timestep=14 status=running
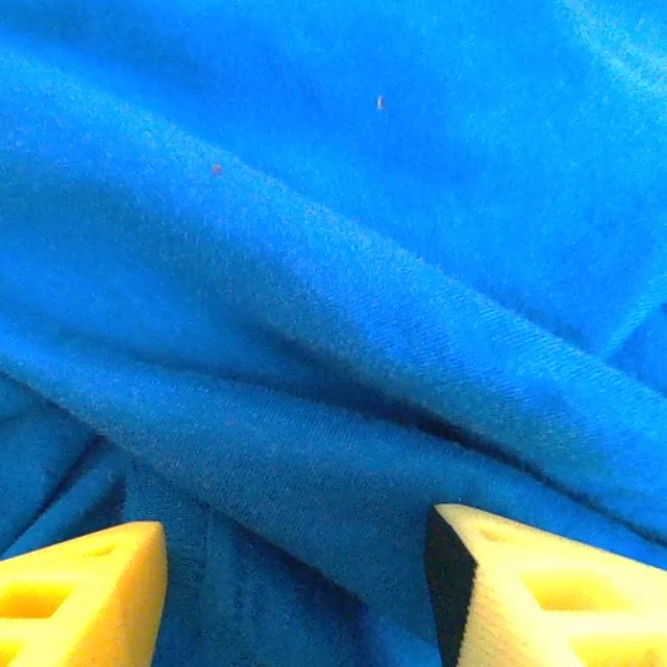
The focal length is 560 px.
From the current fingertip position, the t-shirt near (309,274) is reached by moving 0.002 metres right, 0.044 metres up and 0.009 metres forward.
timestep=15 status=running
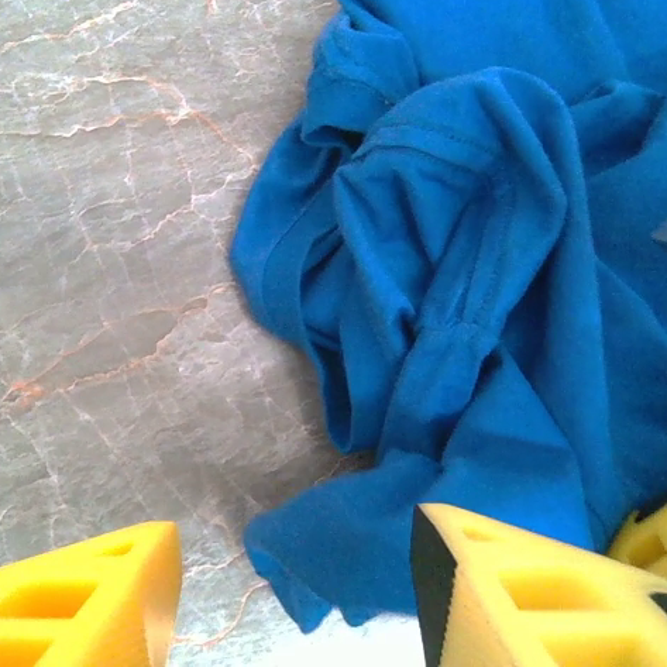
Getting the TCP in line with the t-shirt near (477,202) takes 0.058 metres right and 0.031 metres up.
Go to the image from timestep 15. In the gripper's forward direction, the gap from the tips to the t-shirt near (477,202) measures 0.110 metres.
